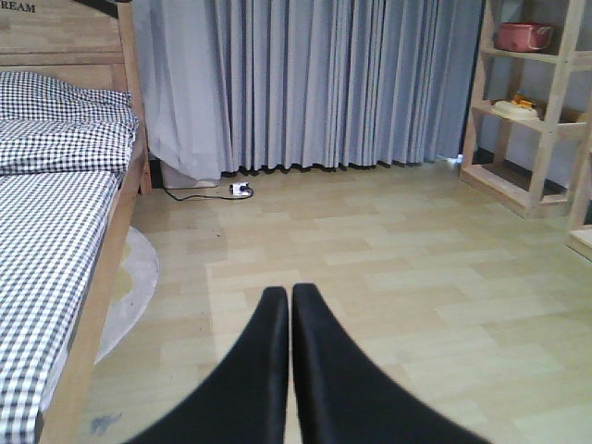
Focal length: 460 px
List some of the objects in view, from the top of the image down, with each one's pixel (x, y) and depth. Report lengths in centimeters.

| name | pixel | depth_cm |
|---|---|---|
| red box | [523, 36] | 234.6 |
| wooden bed | [85, 43] | 229.7 |
| wooden shelf | [555, 58] | 212.2 |
| gray curtain | [228, 85] | 272.1 |
| checkered pillow | [23, 95] | 209.6 |
| wooden shelf | [574, 130] | 221.0 |
| checkered pillow | [26, 146] | 155.8 |
| white power strip | [237, 189] | 270.0 |
| wooden shelf | [512, 196] | 251.6 |
| checkered mattress | [53, 225] | 117.7 |
| round rug | [137, 277] | 182.6 |

